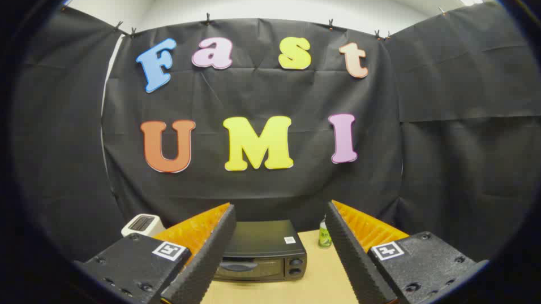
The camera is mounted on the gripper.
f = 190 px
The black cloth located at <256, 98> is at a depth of 953 mm.
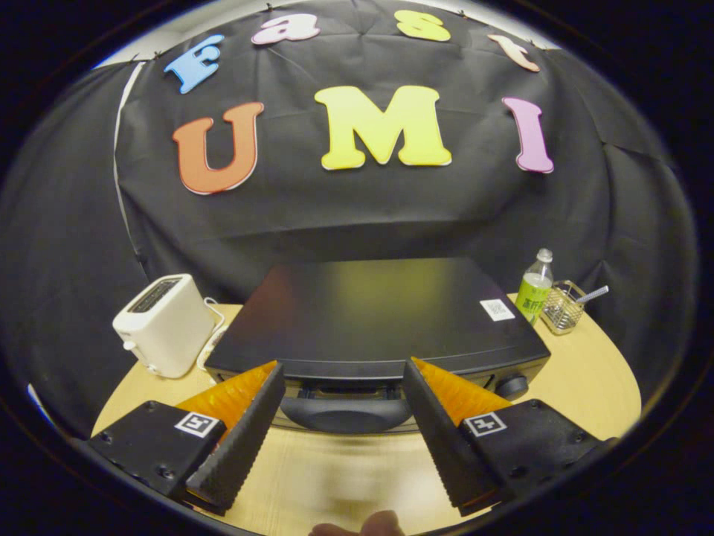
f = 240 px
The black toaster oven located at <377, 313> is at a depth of 237 mm.
